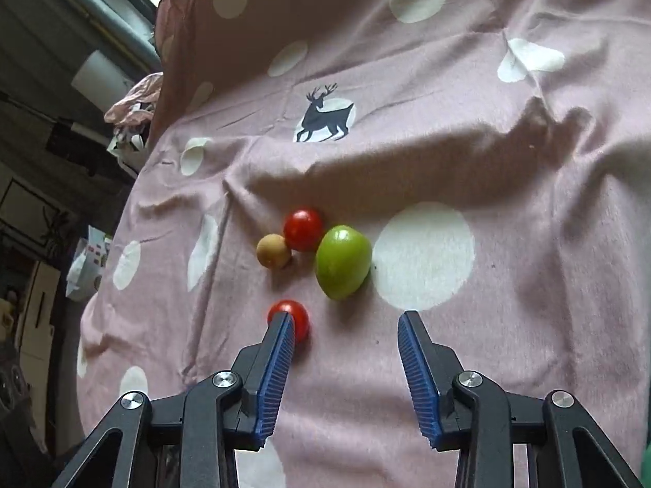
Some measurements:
Q: Select the object that is smaller in real life: the tan round fruit at column 273, row 254 or the green fruit at column 345, row 252.
A: tan round fruit
Q: To reach the cloth at column 524, row 73, which way would the green fruit at column 345, row 252 need to slide across the image, right or left?
A: right
Q: To be placed on the tan round fruit at column 273, row 254, does the cloth at column 524, row 73 have to go down or up in the frame?
A: down
Q: Which direction, right or left, would a robot push the cloth at column 524, row 73 to get it to the tan round fruit at column 273, row 254?
A: left
Q: To bring the green fruit at column 345, row 252 over to the cloth at column 524, row 73, does the robot need to move it down or up in the image?
A: up
